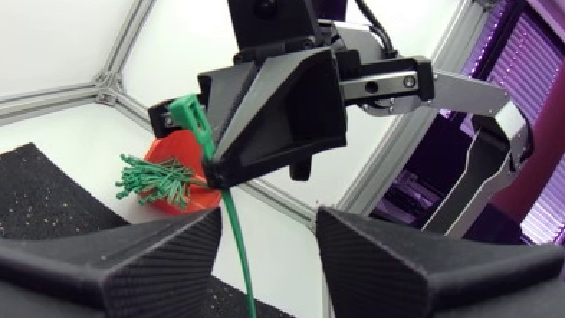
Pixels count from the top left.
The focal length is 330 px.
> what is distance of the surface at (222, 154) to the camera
3.8 inches.
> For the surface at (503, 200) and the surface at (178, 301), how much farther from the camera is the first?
71.8 inches.
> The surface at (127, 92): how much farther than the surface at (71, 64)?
7.7 inches.
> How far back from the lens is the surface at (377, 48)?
9.5 inches.
